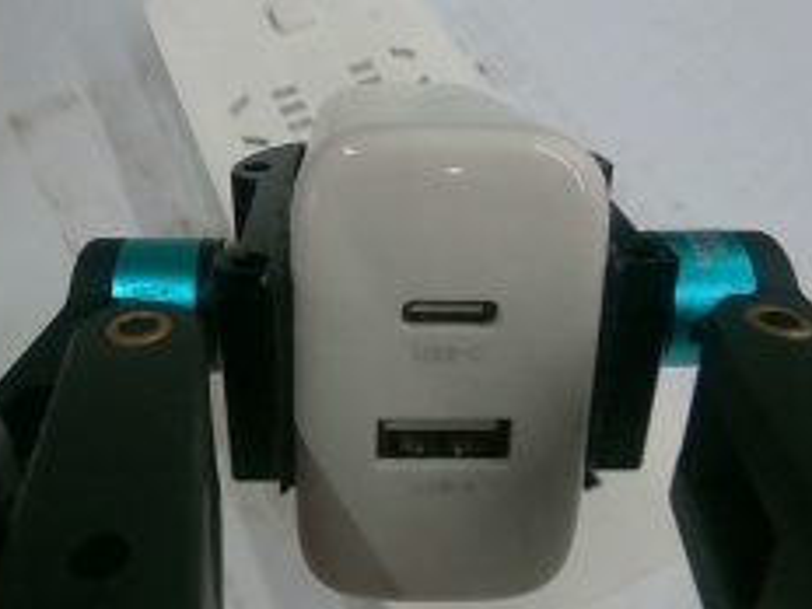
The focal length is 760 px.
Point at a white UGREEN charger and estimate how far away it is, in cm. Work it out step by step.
Location: (449, 201)
Opposite edges: (295, 341), (593, 341)
Size in the image = 593 − 295 = 298 px
Physical size ≈ 3.4 cm
Distance = focal length × physical size / size in the image = 760 × 3.4 / 298 = 8.7 cm
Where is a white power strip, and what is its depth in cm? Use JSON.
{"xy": [309, 22], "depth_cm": 24.1}
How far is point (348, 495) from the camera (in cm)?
9.1
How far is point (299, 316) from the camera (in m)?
0.087
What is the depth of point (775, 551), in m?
0.062
